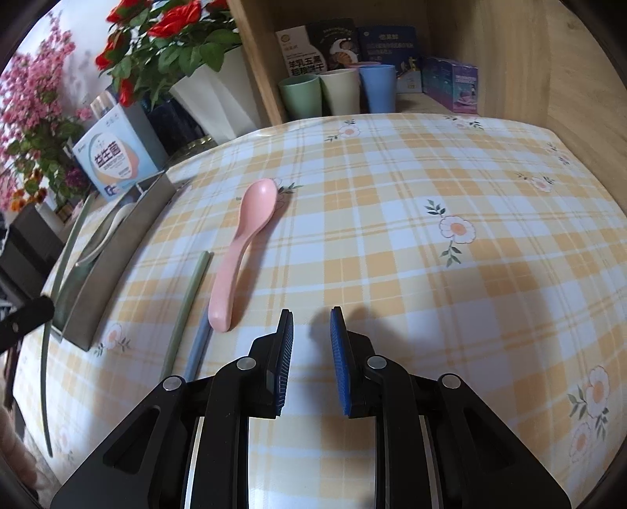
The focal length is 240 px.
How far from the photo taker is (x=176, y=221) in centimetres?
26.7

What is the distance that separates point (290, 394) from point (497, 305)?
0.135 m

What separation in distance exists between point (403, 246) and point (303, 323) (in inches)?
3.41

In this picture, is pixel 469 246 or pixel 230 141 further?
pixel 230 141

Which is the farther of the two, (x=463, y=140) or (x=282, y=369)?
(x=463, y=140)

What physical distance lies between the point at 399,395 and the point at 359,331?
0.072 meters

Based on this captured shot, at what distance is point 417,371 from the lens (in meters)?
0.108

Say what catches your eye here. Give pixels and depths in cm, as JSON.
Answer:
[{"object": "wooden shelf", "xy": [254, 58], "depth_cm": 25.6}, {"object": "blue chopstick", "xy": [198, 348], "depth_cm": 14.6}, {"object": "pink spoon", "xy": [243, 242], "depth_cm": 18.4}, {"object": "checked yellow tablecloth", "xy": [431, 188], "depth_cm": 19.6}]

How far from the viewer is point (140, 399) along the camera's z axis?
0.418 ft

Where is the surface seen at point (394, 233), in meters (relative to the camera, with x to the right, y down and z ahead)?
(0.063, -0.020, 0.172)

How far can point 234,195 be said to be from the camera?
0.266 m

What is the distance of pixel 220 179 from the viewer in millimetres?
306

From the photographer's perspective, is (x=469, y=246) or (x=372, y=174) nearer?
(x=469, y=246)

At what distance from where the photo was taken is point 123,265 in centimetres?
23.4

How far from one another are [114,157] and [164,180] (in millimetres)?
379

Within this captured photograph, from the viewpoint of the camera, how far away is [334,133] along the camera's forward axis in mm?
312

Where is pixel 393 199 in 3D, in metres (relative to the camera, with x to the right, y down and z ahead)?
(0.073, -0.053, 0.197)

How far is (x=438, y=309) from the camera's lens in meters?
0.126
